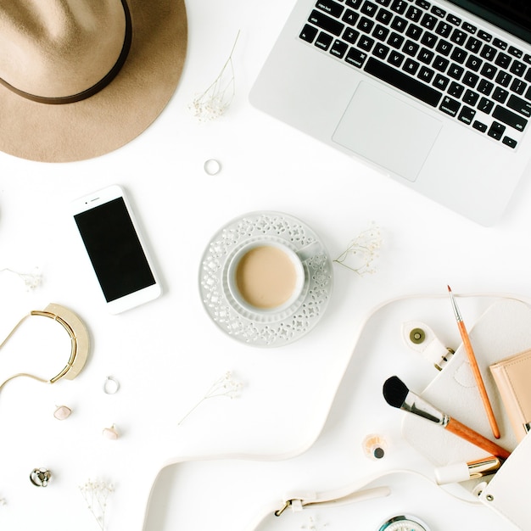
Where along the depth axis is the black makeup brush, counting from the camera? Use a full sentence. The camera sees the black makeup brush at a depth of 808 mm.
Estimate how far from the lens the dried baby's breath sprig @ (216, 93) is. Use a full sentence. The dried baby's breath sprig @ (216, 93) appears at a camera distance of 847 mm.
What is the distance between the camera and the white ceramic coffee cup? Use a full sentence. The range from the camera to the white ceramic coffee cup is 831 mm.
What's the range from the camera to the white smartphone? Use a full sentence. The white smartphone is at a depth of 852 mm.
is the spot at (215, 317) further away than 1700 mm from cam No
please estimate depth for the lace patterned saucer @ (269, 321)
Use a full sentence. The estimated depth of the lace patterned saucer @ (269, 321) from the camera is 815 mm.
